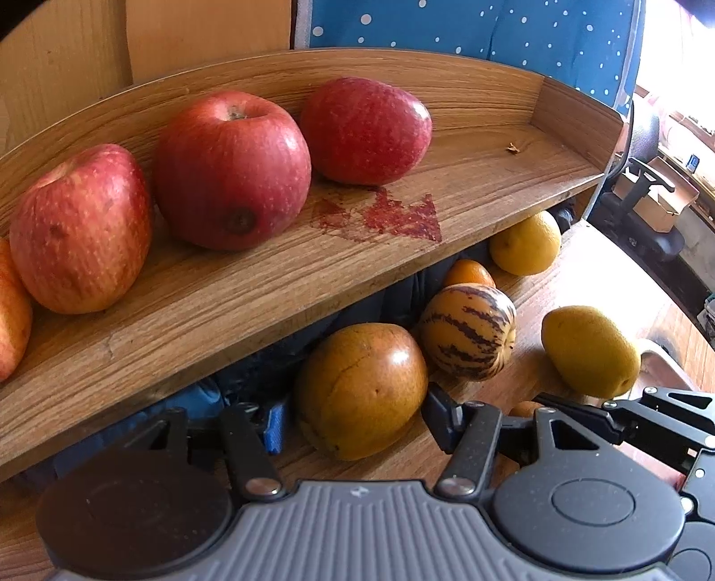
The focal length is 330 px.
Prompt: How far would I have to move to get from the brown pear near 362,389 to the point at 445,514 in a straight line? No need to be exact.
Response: Somewhere around 71 millimeters.

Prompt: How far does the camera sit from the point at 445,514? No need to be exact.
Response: Roughly 53 millimeters.

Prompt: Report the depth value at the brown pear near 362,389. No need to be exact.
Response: Roughly 122 millimeters from the viewpoint.

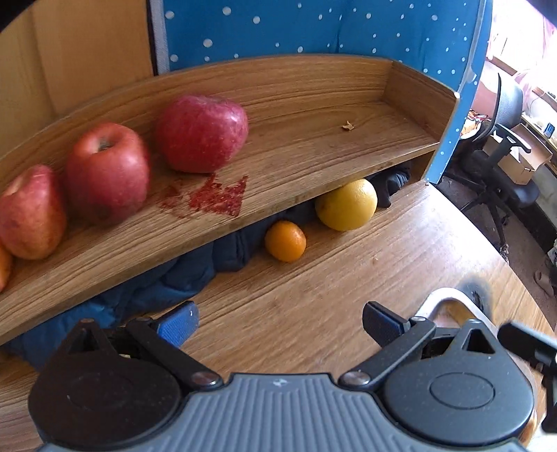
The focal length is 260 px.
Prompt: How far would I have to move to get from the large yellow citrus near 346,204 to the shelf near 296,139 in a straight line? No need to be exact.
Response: Somewhere around 75 millimeters.

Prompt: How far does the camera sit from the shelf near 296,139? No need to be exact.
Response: Roughly 225 millimeters.

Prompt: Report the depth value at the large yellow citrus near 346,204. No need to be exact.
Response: Roughly 220 millimeters from the viewpoint.

